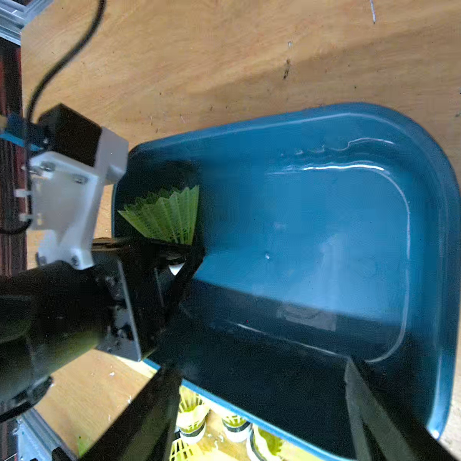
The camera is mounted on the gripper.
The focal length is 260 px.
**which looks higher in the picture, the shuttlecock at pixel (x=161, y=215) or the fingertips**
The shuttlecock at pixel (x=161, y=215).

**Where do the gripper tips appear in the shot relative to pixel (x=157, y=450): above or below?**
Above.

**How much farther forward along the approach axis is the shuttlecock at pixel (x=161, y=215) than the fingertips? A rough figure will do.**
Approximately 13 centimetres.

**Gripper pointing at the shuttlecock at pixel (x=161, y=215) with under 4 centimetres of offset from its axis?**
no

